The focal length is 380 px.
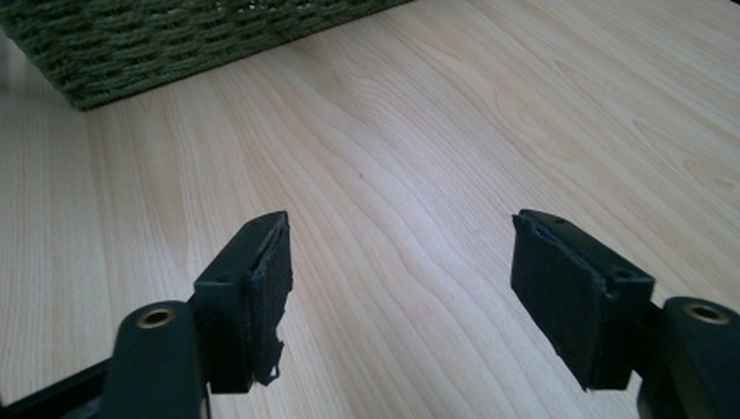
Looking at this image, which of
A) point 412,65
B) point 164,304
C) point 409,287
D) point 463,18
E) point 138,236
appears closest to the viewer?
point 164,304

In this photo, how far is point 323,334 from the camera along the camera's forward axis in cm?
18.2

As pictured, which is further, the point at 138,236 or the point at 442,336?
the point at 138,236

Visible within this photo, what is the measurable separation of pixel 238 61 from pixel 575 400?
317 mm

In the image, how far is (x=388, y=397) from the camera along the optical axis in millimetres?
166

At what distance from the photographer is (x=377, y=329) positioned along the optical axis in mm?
183

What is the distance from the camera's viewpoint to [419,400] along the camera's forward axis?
0.165 m

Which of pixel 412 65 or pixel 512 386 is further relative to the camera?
pixel 412 65

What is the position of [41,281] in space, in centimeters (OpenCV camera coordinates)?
(-17.7, 3.9, 20.3)

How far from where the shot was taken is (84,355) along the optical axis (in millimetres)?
180

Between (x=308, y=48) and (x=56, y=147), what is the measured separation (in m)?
0.197

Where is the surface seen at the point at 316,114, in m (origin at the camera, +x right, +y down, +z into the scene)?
(-0.037, -0.067, 0.269)

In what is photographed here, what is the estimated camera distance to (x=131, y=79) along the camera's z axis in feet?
0.912

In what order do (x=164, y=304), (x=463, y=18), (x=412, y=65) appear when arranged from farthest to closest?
1. (x=463, y=18)
2. (x=412, y=65)
3. (x=164, y=304)

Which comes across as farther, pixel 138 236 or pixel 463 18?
pixel 463 18

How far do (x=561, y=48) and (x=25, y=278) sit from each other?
1.285 ft

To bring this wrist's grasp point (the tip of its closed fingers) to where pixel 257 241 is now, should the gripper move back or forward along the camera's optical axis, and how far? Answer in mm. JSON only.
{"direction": "back", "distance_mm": 30}

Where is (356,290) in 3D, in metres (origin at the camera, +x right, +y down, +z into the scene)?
(-0.006, 0.042, 0.194)

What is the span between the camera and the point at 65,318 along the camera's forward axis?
19.1cm

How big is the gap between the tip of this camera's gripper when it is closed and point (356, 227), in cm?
10.4

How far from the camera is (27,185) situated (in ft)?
0.797

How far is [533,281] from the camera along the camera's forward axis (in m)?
0.090

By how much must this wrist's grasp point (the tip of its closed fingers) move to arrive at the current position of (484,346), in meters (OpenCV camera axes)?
(0.045, 0.058, 0.064)

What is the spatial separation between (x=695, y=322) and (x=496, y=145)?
19.8 cm

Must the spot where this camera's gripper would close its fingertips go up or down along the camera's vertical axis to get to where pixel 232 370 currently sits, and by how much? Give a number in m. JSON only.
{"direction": "down", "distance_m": 0.024}

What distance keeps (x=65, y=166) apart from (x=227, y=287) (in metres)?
0.260

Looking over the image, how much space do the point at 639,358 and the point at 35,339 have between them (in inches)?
9.71
